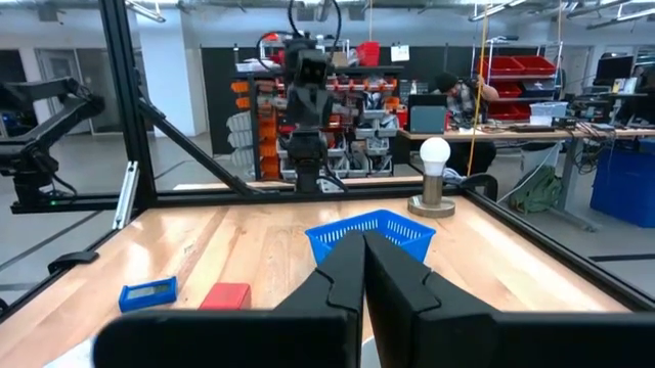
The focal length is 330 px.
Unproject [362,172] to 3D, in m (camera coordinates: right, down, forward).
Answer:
(0.226, -0.090, 2.229)

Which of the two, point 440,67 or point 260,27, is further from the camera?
point 260,27

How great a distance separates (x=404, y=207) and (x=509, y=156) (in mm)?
3581

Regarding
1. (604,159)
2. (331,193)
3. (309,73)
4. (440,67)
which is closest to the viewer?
(309,73)

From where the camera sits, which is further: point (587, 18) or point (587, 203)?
point (587, 18)

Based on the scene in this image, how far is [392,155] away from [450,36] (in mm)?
2759

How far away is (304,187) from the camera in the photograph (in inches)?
29.51

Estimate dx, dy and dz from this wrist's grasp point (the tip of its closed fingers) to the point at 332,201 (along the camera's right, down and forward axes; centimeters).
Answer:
(-0.4, 1.8, 64.2)

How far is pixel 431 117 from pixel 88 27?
179.60 inches

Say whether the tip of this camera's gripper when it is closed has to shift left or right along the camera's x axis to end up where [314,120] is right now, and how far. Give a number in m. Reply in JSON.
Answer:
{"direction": "left", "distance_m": 0.032}

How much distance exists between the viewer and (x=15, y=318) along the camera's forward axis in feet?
1.248

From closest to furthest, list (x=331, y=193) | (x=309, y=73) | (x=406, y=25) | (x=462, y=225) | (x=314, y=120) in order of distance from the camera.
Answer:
(x=314, y=120), (x=309, y=73), (x=462, y=225), (x=331, y=193), (x=406, y=25)

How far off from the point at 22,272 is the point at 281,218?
7.549ft

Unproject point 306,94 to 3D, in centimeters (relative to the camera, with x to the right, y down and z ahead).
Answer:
(-3.5, -14.2, 51.7)

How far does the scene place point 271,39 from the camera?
11.126 ft

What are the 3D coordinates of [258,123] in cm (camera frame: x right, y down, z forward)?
(-52.4, -46.4, 246.0)

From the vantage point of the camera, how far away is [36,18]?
4099 mm

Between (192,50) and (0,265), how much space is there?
3265 millimetres

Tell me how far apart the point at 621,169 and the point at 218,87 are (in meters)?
3.879

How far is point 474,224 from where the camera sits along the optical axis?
2.018 feet

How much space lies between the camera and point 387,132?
2.152 m

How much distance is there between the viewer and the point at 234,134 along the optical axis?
8.666ft

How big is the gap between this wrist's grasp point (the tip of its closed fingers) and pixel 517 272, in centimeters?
43.5

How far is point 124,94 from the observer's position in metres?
0.655

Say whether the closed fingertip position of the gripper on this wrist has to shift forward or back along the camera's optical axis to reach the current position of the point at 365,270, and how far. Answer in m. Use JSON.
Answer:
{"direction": "back", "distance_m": 0.023}

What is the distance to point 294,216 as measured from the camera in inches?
26.51

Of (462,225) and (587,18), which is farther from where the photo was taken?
(587,18)
